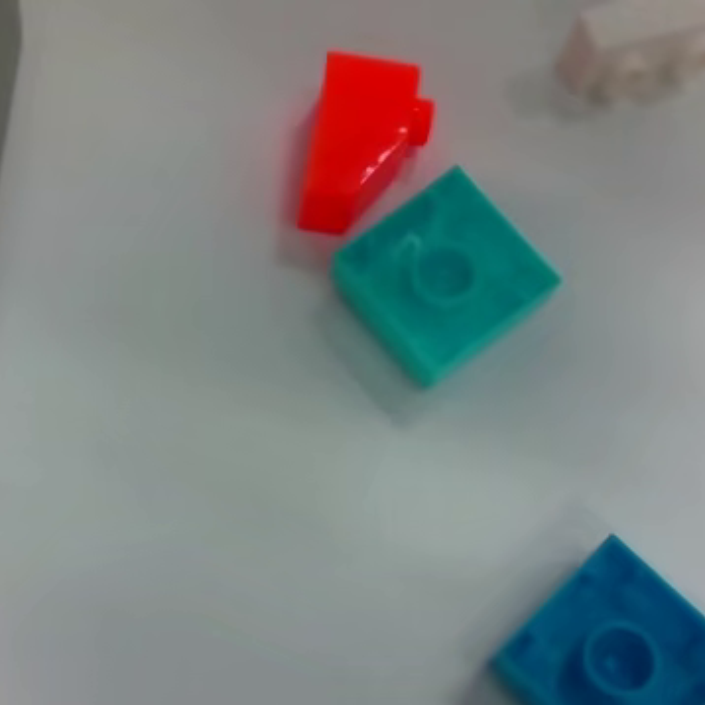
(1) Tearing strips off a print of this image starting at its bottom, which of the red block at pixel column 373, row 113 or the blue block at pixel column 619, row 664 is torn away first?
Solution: the blue block
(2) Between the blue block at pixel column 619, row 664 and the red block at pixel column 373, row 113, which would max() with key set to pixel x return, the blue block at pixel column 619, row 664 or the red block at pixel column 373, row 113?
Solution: the blue block
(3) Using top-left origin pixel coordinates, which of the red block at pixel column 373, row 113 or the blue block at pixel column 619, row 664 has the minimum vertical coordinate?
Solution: the red block
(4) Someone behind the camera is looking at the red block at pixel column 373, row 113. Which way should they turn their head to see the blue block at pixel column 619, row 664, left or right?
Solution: right
